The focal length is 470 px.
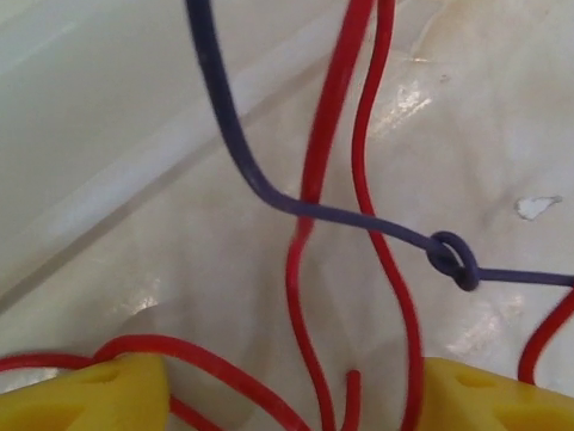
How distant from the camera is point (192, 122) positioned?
2.69 inches

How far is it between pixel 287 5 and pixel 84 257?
6.4 cm

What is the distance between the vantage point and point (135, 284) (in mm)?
97

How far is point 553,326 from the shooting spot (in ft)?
0.353

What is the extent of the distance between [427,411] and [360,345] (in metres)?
0.023

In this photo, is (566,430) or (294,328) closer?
(566,430)

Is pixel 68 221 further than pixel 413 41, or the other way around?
pixel 413 41

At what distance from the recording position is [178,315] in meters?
0.098

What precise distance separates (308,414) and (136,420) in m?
0.040

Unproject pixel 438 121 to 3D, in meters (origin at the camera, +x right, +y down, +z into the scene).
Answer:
(0.035, -0.022, 0.107)

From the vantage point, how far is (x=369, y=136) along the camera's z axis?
0.105m

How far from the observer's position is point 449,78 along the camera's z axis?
0.108m

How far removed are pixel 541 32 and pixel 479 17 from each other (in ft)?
0.054

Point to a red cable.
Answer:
(318, 156)

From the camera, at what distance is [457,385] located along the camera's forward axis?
0.255ft

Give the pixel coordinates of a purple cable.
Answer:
(455, 262)

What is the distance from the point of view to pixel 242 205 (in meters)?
0.100

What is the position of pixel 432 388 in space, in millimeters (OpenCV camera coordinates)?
(25, 29, 80)
